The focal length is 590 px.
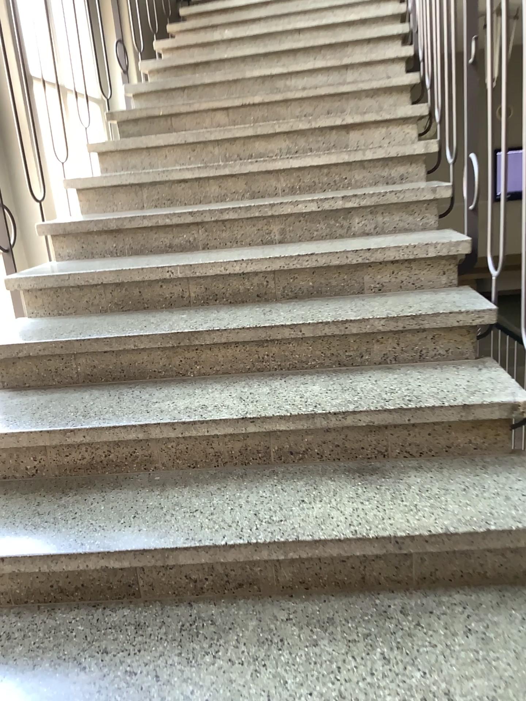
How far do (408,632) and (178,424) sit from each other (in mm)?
735

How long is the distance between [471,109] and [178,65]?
2290mm

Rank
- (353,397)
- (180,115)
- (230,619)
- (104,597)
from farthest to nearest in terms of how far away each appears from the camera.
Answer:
(180,115)
(353,397)
(104,597)
(230,619)

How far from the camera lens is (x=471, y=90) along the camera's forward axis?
1840 millimetres

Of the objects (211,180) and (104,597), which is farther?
(211,180)

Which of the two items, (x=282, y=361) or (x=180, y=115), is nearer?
(x=282, y=361)

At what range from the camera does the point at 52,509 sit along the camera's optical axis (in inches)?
56.5

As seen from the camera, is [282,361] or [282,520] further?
[282,361]

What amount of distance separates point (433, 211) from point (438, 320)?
755mm

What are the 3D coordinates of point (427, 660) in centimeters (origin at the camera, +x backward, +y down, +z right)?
(-109, 59, 31)

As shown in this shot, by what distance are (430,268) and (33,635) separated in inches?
61.0

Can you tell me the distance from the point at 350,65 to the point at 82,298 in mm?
2067

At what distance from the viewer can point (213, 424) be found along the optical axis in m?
1.54

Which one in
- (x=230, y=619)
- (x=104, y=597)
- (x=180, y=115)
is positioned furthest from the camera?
(x=180, y=115)

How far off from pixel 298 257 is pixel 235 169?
714mm

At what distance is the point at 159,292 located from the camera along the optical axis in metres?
2.07

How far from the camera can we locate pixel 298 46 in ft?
11.3

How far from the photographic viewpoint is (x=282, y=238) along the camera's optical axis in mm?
2260

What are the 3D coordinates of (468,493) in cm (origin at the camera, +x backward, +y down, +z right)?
(-133, 34, 47)

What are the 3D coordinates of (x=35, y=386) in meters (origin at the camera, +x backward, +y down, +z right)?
(-1.85, 0.14, -0.72)

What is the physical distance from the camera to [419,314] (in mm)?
1709

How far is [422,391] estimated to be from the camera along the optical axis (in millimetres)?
1514

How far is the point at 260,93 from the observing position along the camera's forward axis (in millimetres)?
3090
